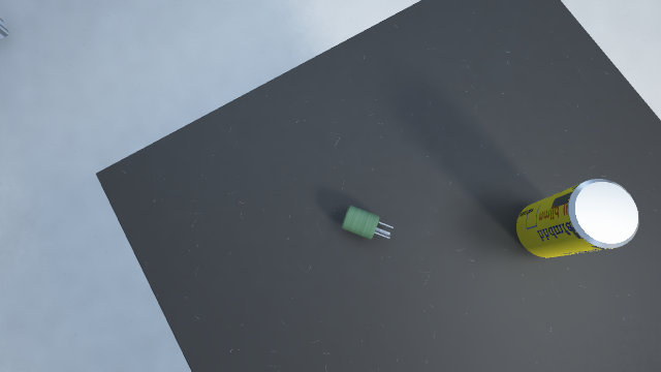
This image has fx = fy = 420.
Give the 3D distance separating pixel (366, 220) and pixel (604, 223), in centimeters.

Around 23.2 cm.

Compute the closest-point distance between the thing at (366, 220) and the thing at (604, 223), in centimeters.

Around 14.9 cm.

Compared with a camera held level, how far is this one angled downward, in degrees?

Around 76°.

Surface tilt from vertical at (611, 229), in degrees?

Around 90°.

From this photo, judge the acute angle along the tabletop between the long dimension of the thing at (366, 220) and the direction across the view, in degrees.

Around 21°.

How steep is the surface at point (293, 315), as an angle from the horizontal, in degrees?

Around 0°.

